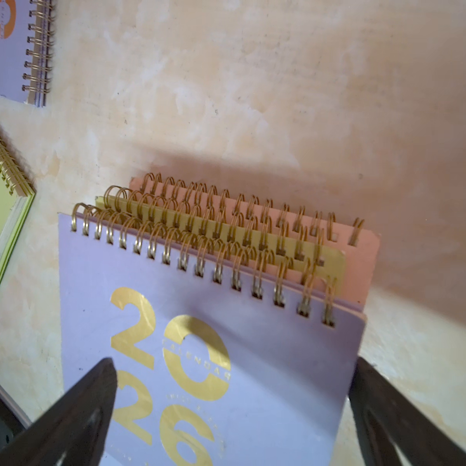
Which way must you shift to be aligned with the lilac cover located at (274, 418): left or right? right
